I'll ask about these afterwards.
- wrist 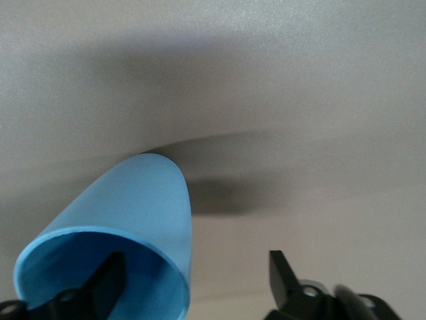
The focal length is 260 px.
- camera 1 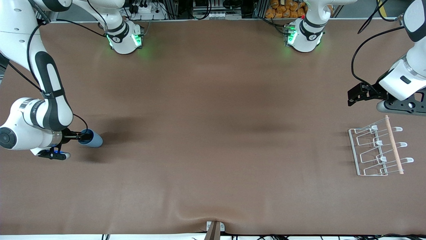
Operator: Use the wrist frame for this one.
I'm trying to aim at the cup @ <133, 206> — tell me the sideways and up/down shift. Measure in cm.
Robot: left 2.9; up 4.1
